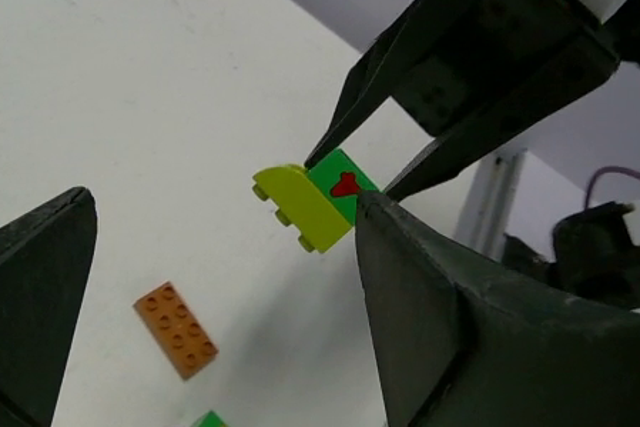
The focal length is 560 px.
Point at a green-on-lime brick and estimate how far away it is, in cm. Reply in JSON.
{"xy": [337, 176], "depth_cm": 25.2}
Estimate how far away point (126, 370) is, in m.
0.38
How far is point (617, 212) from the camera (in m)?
0.47
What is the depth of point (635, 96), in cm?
67.4
